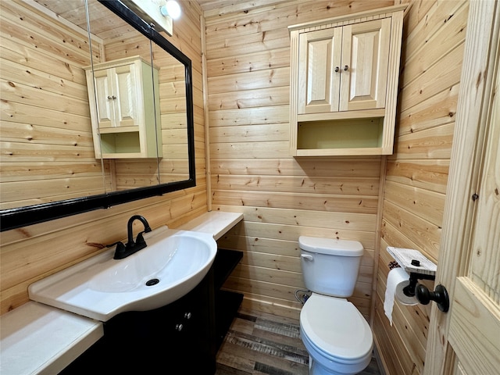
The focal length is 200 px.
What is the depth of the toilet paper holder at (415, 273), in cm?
76.8
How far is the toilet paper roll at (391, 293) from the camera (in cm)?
86.0
